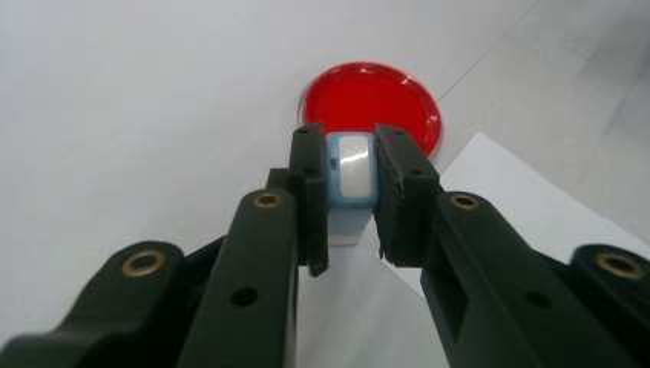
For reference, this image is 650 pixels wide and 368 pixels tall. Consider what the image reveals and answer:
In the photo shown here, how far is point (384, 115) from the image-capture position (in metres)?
0.183

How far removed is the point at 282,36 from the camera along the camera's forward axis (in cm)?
22.2

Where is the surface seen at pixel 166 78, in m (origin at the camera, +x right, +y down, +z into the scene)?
(-0.093, -0.062, 0.194)

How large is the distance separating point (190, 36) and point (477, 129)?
0.189 metres

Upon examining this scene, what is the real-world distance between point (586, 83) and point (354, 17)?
16.9 centimetres

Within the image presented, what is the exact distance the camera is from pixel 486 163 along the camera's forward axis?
19.0cm

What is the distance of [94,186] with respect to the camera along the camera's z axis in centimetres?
15.9

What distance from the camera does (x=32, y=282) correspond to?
136mm

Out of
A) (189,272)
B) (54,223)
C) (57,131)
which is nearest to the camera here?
(189,272)

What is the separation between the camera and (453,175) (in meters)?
0.183

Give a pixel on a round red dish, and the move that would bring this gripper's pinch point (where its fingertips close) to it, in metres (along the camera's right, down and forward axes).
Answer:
(374,105), offset (0.023, -0.039, 0.078)

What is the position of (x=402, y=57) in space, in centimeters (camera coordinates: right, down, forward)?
(5.2, -8.6, 22.4)

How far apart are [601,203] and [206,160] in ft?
0.715

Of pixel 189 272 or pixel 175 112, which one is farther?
pixel 175 112

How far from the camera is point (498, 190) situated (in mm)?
182

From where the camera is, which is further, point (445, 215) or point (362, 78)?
point (362, 78)

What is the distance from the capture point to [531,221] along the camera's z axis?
175 mm

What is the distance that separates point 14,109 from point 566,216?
0.299m
